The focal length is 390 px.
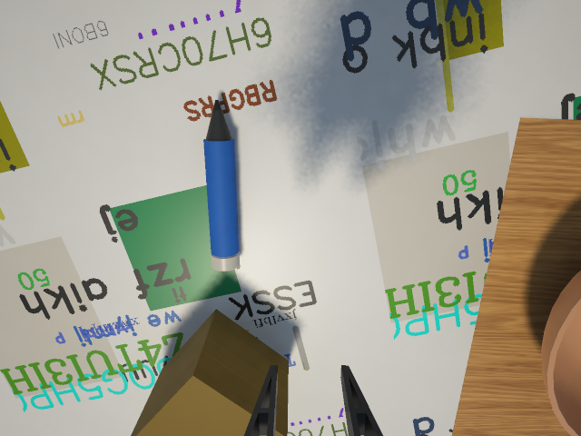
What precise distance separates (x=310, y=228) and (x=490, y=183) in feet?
0.325

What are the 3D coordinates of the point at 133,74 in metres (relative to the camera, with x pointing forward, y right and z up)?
(0.190, -0.077, 0.071)

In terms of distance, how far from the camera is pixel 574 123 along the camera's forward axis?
19.6 cm

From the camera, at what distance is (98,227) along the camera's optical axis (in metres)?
0.215

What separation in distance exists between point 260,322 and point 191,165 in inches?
3.98

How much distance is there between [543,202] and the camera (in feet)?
0.685

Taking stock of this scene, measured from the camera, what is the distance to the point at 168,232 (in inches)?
8.49

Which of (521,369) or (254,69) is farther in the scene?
(521,369)

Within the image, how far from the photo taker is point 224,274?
0.224 meters

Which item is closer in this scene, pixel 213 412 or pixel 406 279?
pixel 213 412

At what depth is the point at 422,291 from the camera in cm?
22.6

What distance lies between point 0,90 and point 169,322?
151 mm

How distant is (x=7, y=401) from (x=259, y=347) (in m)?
0.173

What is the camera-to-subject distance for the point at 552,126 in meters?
0.196

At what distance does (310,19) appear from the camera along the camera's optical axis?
0.182 meters

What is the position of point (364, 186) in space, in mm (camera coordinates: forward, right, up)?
(207, 40, 17)

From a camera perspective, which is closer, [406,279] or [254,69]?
[254,69]
